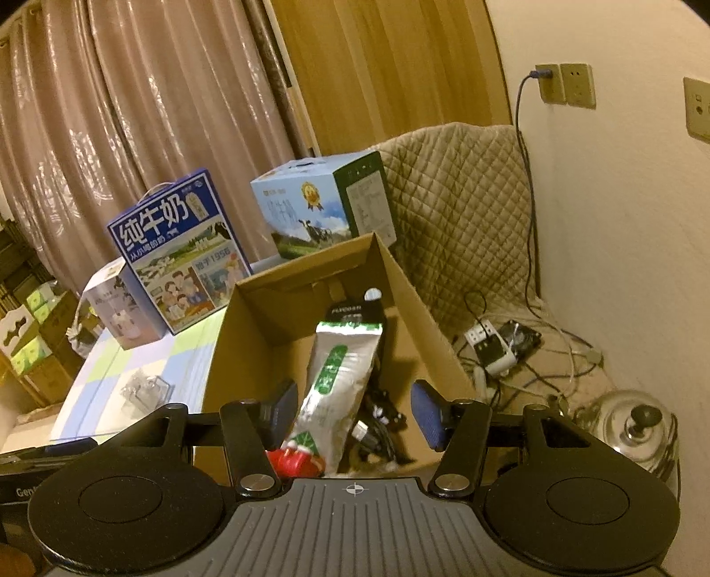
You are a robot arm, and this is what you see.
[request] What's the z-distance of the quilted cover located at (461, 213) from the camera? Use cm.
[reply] 76.3cm
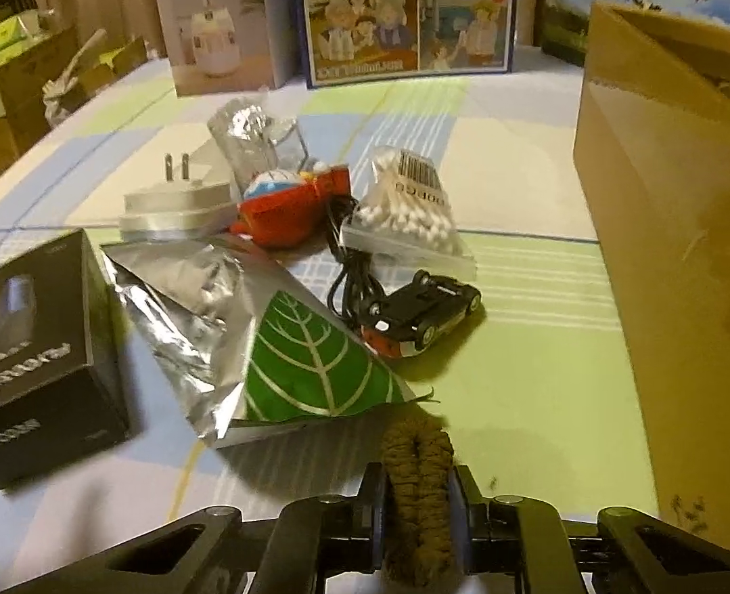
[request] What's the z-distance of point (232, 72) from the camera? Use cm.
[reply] 51.5cm
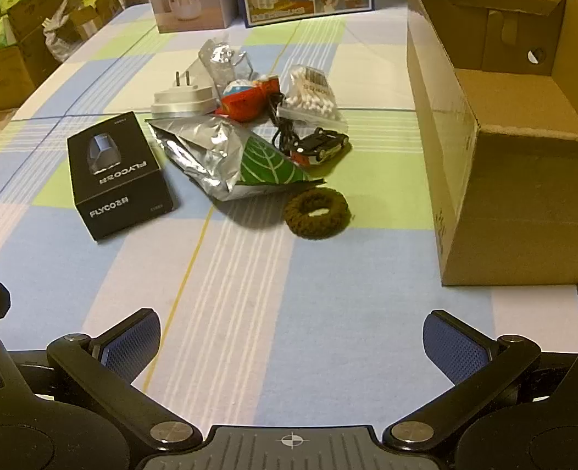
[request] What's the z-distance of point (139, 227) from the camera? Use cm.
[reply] 34.9cm
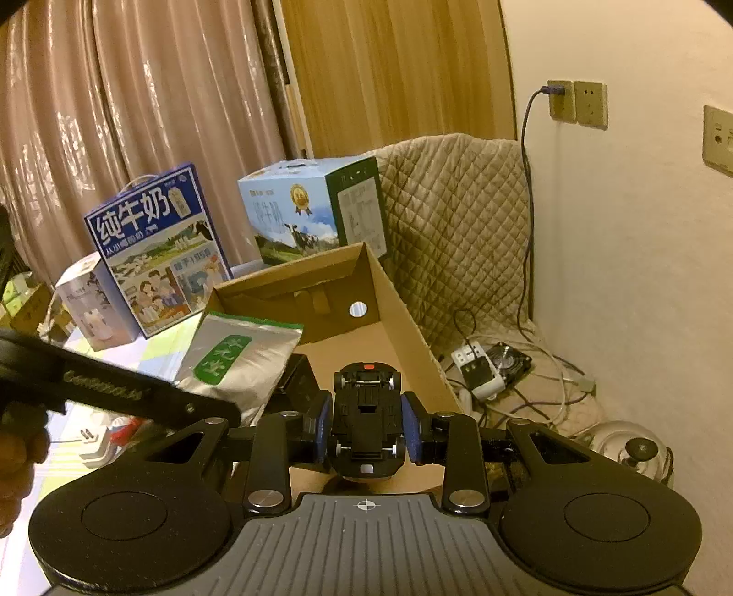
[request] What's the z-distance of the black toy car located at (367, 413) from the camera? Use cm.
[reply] 14.0cm
